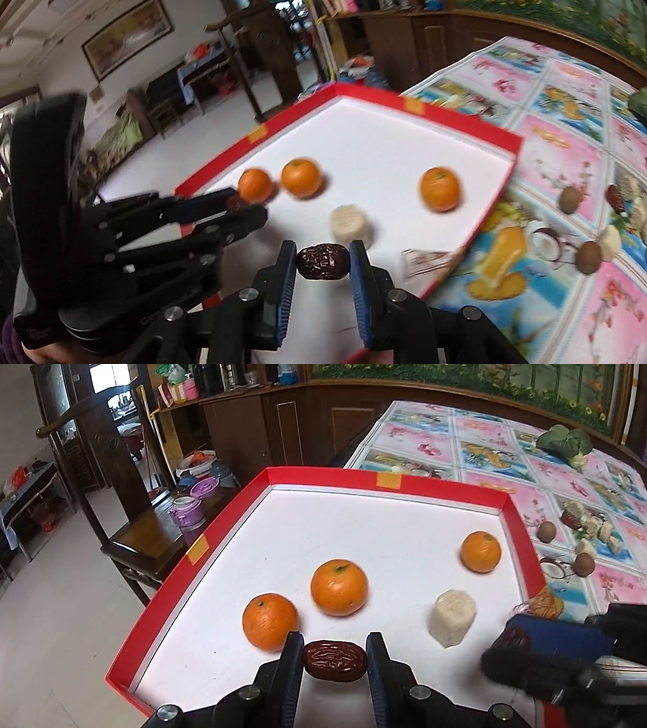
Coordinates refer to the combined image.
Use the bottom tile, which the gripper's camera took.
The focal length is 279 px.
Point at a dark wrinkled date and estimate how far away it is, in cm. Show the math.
Position in the image: (335, 663)
Opposite edges: (334, 682), (335, 640)
Apparent size = sqrt((335 - 334)^2 + (682 - 640)^2) = 42 px
True size ≈ 1.8 cm
Distance = focal length * true size / apparent size = 279 * 1.8 / 42 = 12.0 cm
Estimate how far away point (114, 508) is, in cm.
207.4
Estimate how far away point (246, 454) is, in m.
1.501
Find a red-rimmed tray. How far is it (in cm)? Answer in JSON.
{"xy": [383, 479], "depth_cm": 27.0}
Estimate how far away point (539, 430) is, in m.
0.508
